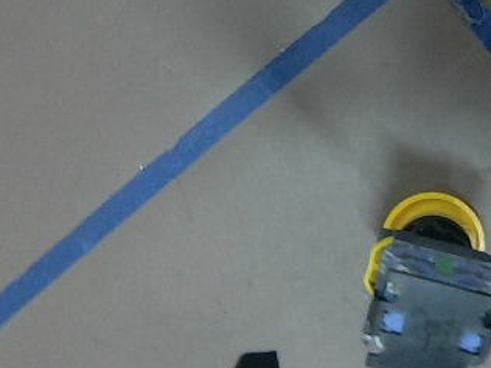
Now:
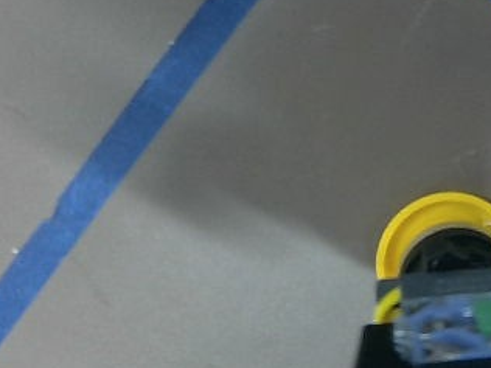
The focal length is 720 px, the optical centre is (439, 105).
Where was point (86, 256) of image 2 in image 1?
[187, 183]
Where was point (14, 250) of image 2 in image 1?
[140, 167]
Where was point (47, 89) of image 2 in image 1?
[194, 63]
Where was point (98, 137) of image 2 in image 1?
[218, 102]
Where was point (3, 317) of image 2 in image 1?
[120, 212]
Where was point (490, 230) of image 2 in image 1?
[468, 229]
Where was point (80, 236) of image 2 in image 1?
[187, 168]
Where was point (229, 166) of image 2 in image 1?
[299, 143]
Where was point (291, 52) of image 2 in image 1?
[360, 74]
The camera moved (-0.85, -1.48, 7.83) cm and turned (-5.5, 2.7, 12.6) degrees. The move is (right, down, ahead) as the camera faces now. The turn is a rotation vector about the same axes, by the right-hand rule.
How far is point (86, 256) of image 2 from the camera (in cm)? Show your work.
In image 1: (187, 183)
Lens distortion: small
Without the rotation = (187, 183) rotated by (5.5, -2.7, -12.6) degrees = (167, 172)
Disparity in y = 172 - 256 = -84 px
Pixels from centre = 172 - 105 = 67 px
Depth = (focal length * move down - pixels from centre * move ahead) / disparity = (720 * (-1.48) - 67 * 7.83) / (-84) = (-1065.6 - 524.61) / (-84) = -1590.21 / (-84) = 18.9 cm
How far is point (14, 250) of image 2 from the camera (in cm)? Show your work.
In image 1: (140, 167)
Lens distortion: small
Without the rotation = (140, 167) rotated by (5.5, -2.7, -12.6) degrees = (116, 167)
Disparity in x = 116 - 14 = 102 px
Pixels from centre = 116 - 439 = -323 px
Depth = (focal length * move right - pixels from centre * move ahead) / disparity = (720 * (-0.85) - (-323) * 7.83) / 102 = (-612 - (-2529.09)) / 102 = 1917.09 / 102 = 18.8 cm
